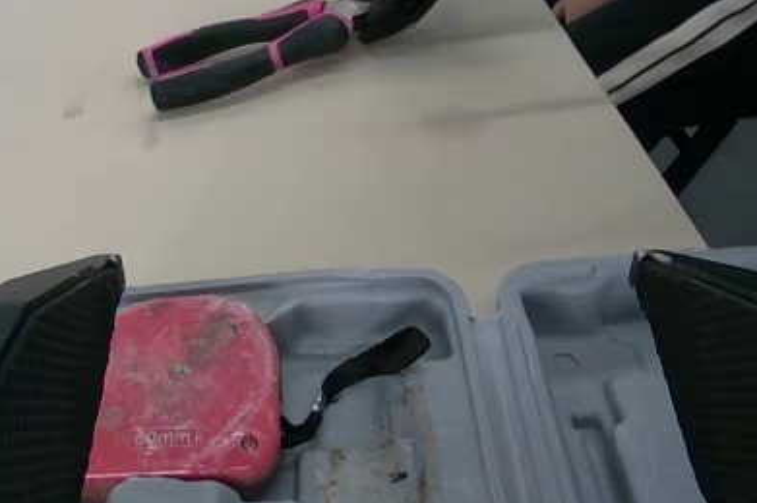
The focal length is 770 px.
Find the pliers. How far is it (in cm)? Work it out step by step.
Pixel: (308, 29)
Endpoints: (150, 81), (365, 15)
Span in pixels = sqrt((365 - 150)**2 + (81 - 15)**2) = 225 px
Physical span ~ 10.9 cm
Distance = focal length * physical span / span in pixels = 770 * 10.9 / 225 = 37.3 cm
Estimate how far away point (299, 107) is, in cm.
35.2
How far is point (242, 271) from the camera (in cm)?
26.9
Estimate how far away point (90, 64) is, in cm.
41.6
